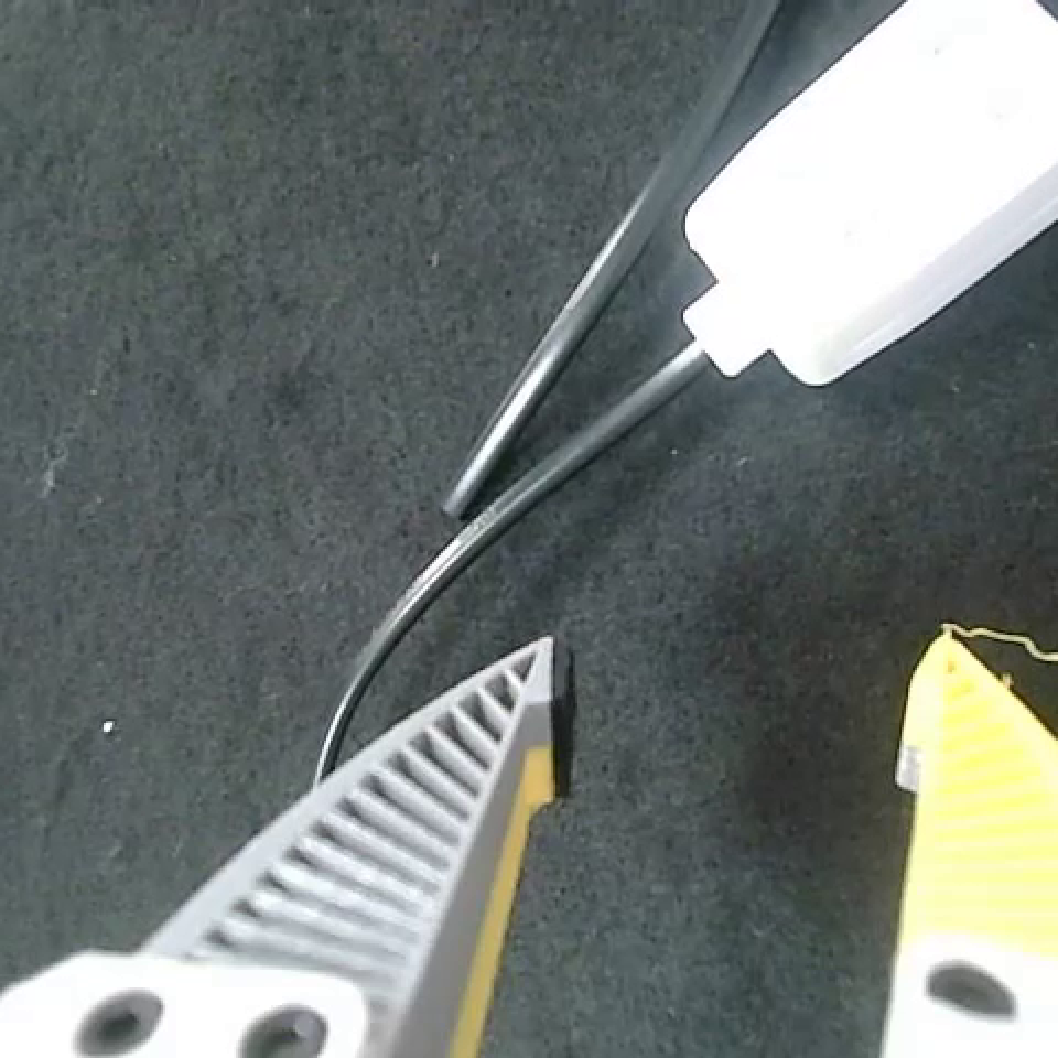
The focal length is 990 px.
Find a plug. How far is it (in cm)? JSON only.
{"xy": [959, 131], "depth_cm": 12.0}
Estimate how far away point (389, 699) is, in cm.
16.3
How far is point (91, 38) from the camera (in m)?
0.213
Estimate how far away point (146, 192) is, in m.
0.200
